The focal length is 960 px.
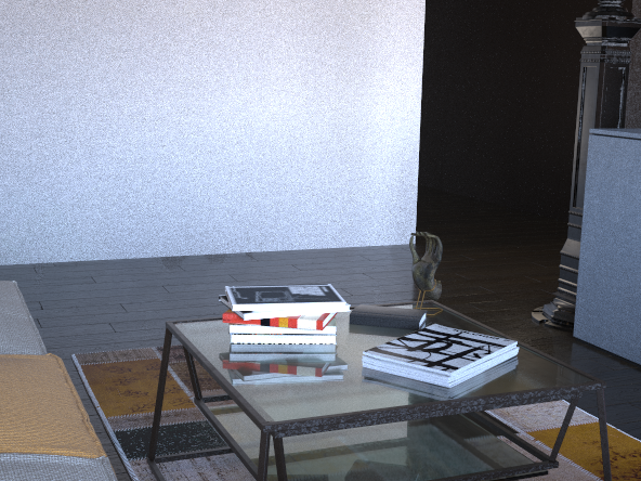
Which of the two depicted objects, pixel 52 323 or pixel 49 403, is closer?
pixel 49 403

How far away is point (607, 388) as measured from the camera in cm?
322

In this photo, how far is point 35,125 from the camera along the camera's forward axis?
496cm

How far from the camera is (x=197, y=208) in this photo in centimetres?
535

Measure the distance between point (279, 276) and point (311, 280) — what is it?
171 mm

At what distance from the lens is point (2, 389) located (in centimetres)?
192

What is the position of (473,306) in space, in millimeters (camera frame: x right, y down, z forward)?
(698, 298, 4344)

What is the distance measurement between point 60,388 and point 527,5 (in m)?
6.04

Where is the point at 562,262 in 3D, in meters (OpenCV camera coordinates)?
(1.05, 0.10, 4.12)

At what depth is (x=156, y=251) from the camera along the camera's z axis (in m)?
5.30

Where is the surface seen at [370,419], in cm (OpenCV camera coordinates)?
(10, 34, 182)

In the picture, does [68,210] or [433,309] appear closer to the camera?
[433,309]

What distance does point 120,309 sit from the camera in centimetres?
416

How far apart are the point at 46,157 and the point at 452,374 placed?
3.56 metres

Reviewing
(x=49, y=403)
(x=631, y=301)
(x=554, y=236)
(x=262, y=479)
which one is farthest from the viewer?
(x=554, y=236)

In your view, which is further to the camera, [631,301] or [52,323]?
[52,323]

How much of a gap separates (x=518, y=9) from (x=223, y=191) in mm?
3251

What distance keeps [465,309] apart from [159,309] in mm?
1348

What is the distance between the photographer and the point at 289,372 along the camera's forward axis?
2.02 metres

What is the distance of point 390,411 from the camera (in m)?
1.80

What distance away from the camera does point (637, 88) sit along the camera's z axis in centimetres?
633

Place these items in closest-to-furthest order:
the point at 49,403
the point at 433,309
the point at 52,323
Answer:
the point at 49,403 < the point at 433,309 < the point at 52,323

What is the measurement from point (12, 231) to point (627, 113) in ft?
12.9
